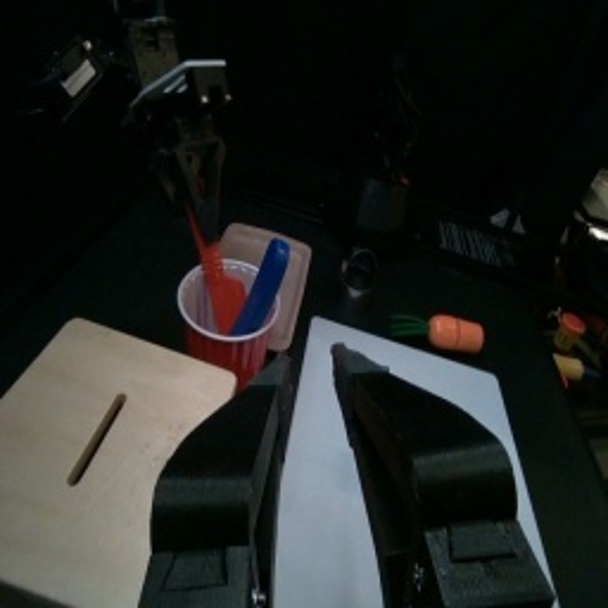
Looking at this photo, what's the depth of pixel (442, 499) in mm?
Its depth is about 71 millimeters.
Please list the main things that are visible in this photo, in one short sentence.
The photo shows a wooden board with a slot, a red cup containing a red utensil and a blue object, a pale flat board, a toy carrot, a tan tray-like object, black gripper jaws and another robot arm.
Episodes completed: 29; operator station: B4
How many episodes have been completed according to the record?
29 episodes
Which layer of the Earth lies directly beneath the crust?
The mantle
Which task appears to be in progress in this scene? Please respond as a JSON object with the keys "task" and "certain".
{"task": "handling the red utensil at the cup with the other robot arm", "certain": false}
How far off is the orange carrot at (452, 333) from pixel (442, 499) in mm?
Best guess: 481 millimeters.
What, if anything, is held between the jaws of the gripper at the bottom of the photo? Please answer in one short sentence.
The gripper is not holding anything.
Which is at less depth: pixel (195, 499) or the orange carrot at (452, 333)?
pixel (195, 499)
